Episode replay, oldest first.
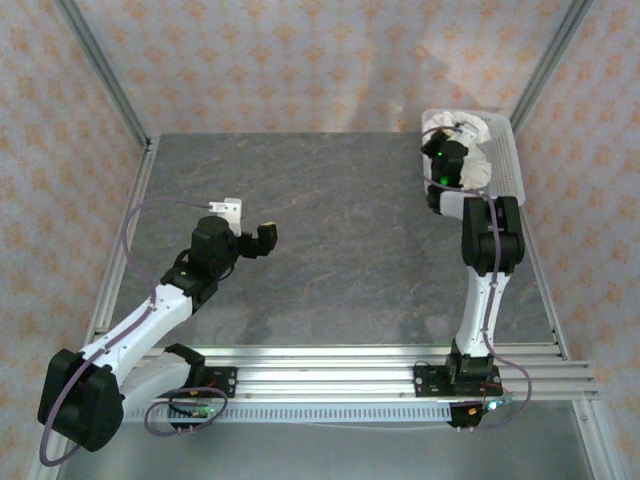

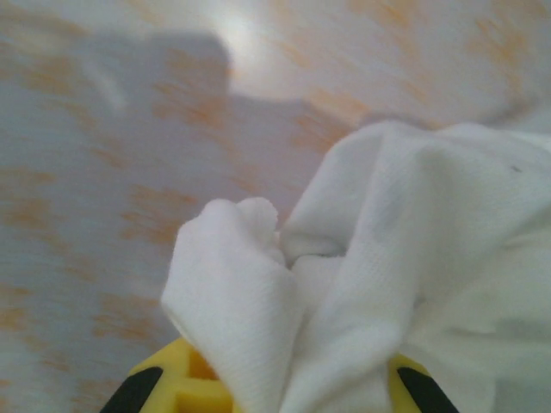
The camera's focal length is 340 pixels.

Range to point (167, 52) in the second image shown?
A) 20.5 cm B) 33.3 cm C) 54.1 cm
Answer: A
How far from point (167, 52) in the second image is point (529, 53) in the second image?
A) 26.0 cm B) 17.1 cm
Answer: A
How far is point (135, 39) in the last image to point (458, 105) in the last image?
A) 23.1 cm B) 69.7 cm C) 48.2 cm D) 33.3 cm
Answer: A
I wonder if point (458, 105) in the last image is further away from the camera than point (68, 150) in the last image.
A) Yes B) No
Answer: A
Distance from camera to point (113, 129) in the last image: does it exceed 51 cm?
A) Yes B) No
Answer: B
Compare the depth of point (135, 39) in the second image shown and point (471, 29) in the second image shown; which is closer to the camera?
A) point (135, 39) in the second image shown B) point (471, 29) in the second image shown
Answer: A
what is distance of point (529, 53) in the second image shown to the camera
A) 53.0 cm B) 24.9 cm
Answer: B
